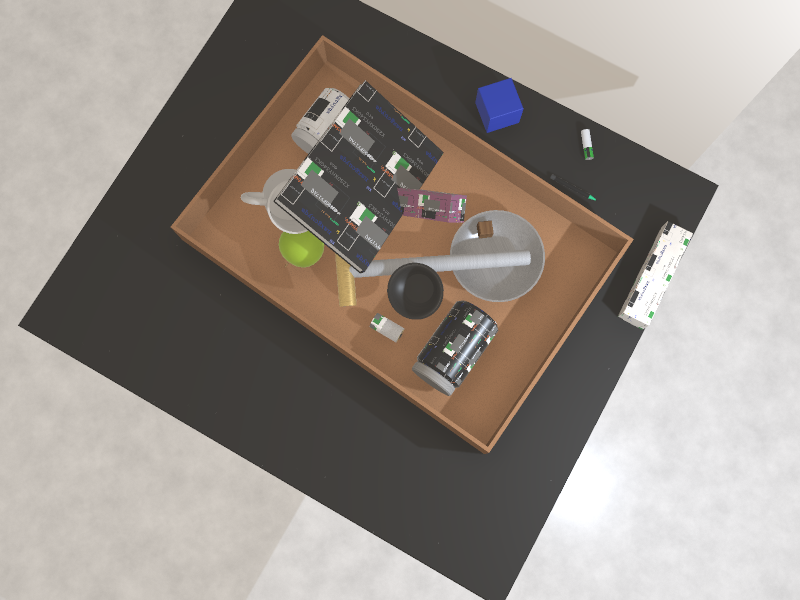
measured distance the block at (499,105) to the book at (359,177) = 0.28 m
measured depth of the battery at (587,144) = 1.43 m
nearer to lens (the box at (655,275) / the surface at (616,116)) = the box at (655,275)
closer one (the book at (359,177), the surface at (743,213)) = the book at (359,177)
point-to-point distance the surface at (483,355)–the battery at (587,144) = 0.40 m
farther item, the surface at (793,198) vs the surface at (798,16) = the surface at (793,198)
